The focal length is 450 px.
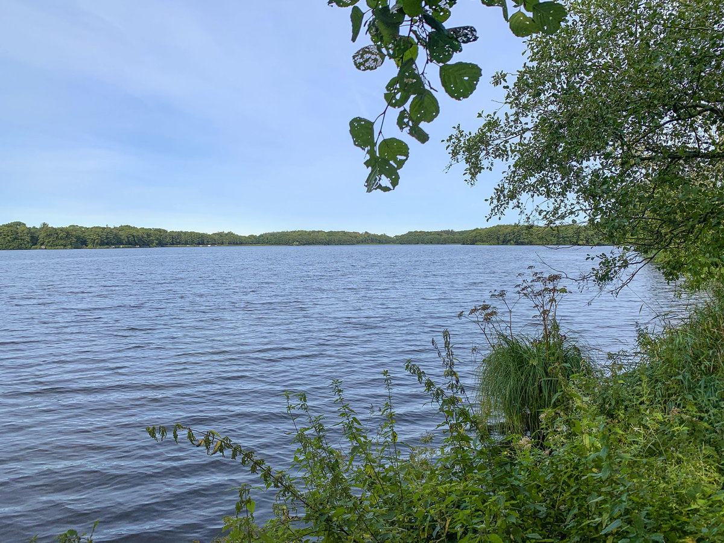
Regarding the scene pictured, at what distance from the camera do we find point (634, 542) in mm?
2287

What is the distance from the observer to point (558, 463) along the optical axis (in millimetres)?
3447

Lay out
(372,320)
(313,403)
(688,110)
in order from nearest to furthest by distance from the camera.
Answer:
(688,110), (313,403), (372,320)

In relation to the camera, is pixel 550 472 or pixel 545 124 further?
pixel 545 124

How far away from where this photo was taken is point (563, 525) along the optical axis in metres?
2.85

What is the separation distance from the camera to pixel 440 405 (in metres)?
3.64

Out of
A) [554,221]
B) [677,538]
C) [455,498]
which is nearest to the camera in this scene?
[677,538]

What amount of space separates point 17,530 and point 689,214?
33.3 ft

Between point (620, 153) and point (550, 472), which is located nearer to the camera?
point (550, 472)

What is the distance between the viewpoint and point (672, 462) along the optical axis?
388cm

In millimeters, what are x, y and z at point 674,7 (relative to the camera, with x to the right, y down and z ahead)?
(4898, -4133, 7121)

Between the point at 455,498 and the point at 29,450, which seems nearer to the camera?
the point at 455,498

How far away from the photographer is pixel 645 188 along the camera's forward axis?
626cm

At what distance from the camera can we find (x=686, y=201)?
5863mm

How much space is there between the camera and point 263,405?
438 inches

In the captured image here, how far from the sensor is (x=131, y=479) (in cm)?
789

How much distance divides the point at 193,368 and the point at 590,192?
12.5 m

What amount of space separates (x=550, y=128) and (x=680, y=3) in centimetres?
253

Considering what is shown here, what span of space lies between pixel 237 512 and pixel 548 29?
297 centimetres

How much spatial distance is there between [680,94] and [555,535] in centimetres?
603

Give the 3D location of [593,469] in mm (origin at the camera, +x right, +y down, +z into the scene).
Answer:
(1520, 1299, 2980)

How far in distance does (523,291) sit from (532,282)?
627 millimetres

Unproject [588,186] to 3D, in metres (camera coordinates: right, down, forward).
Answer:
(3.30, -1.23, 6.62)
